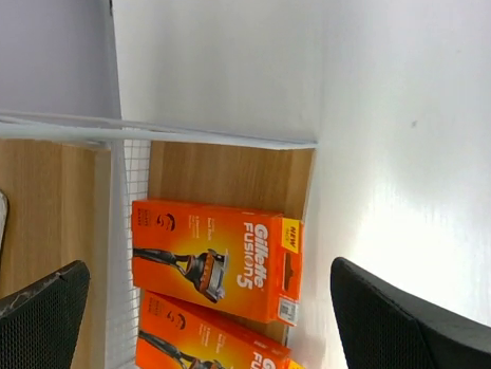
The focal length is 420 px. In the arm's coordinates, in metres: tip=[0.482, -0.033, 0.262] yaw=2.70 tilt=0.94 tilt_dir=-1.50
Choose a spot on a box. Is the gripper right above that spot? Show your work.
Box: pixel (223, 259)
Where the gripper would land: (370, 213)
Offset right in the picture ≈ -0.128 m
Offset up in the picture ≈ -0.048 m
Picture right, in the arm's axes = (cos(yaw), sin(yaw)) = (cos(2.70), sin(2.70)) = (-0.904, 0.427)
Picture up, in the arm's axes = (-sin(yaw), cos(yaw)) = (-0.427, -0.904)
Move = offset right × picture right + offset up × picture up = -0.128 × (-0.904, 0.427) + (-0.048) × (-0.427, -0.904) = (0.136, -0.011) m
Goal = tip + move = (0.482, -0.033) + (0.136, -0.011) = (0.618, -0.044) m
Length of the move = √(0.136² + (-0.011)²) = 0.136 m
Lined up (within 0.02 m)? 0.136 ≥ 0.02, so no
